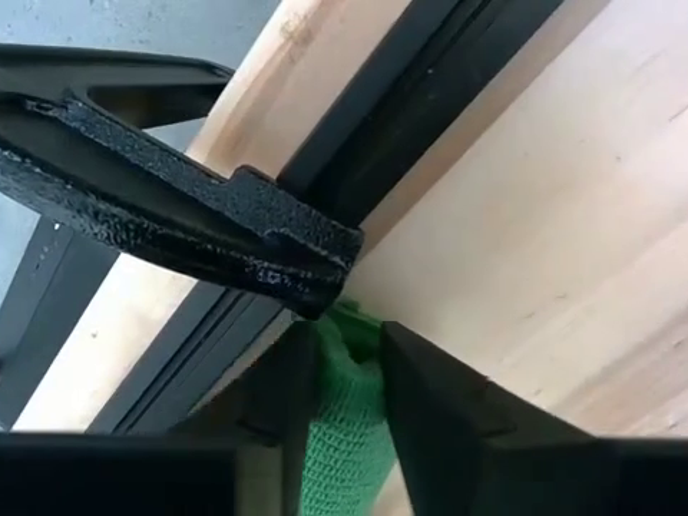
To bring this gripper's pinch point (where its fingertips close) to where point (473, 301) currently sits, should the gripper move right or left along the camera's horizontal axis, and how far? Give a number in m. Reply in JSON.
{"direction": "right", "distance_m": 0.031}

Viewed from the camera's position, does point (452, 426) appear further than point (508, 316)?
No

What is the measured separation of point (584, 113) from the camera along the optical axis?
0.099 m

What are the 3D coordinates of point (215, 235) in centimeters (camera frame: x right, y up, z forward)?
(-2.1, 0.4, 7.6)

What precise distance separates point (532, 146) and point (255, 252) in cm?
6.4

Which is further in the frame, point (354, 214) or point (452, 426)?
point (354, 214)

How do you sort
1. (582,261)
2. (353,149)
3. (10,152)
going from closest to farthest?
1. (10,152)
2. (353,149)
3. (582,261)

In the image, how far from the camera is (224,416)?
0.203ft

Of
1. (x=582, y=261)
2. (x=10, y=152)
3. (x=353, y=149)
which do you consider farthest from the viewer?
(x=582, y=261)

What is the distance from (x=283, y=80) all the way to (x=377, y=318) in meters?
0.061

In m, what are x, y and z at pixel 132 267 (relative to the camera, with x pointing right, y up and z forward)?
(-0.059, -0.003, 0.126)

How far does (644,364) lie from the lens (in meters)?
0.116

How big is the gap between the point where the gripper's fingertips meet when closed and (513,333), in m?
0.042

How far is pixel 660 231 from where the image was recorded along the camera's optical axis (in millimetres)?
105

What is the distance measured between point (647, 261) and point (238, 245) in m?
0.088

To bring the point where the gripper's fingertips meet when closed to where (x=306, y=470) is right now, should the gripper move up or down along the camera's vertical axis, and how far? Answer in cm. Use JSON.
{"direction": "down", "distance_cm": 2.7}

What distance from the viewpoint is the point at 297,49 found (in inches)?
3.87

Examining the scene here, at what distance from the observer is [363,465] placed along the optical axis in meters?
0.104

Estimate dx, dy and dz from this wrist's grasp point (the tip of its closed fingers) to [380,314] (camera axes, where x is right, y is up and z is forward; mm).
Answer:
(9, 4, 15)

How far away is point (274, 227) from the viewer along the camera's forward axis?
0.085 m

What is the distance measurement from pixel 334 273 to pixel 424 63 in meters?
0.041

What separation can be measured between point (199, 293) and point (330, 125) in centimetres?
4.7

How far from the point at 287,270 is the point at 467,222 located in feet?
0.162

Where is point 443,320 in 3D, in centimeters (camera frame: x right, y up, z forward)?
(2.5, -1.6, 12.1)

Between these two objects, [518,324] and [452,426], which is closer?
[452,426]

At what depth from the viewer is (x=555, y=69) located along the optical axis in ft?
0.319

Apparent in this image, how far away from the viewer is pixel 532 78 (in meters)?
0.099
